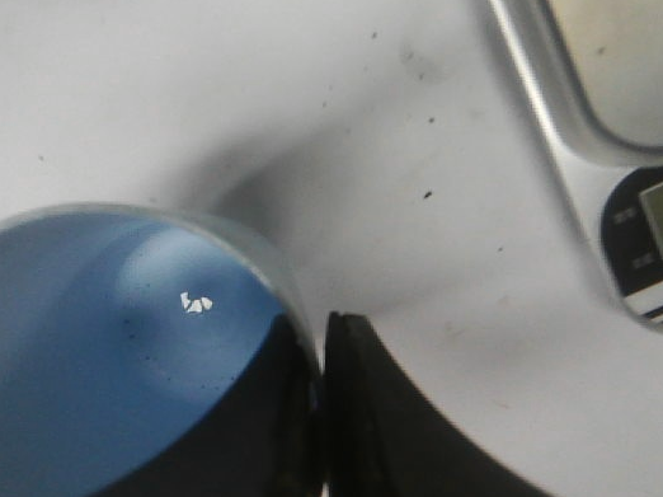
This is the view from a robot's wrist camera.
Prompt: Please report the distance between the lens and pixel 478,357. Use millimeters. Number only.
Response: 205

Prompt: how far apart pixel 193,122 and pixel 456,371
Use millimeters. Number only.
Response: 116

Prompt: Please report the distance between the lens and pixel 636,173. Use millimeters. Number only.
Response: 172

Prompt: Which lies at the greater depth: pixel 456,371 or pixel 24,371?
Response: pixel 456,371

Prompt: Say which is nearer to the lens: pixel 596,476 or pixel 41,369.
Response: pixel 41,369

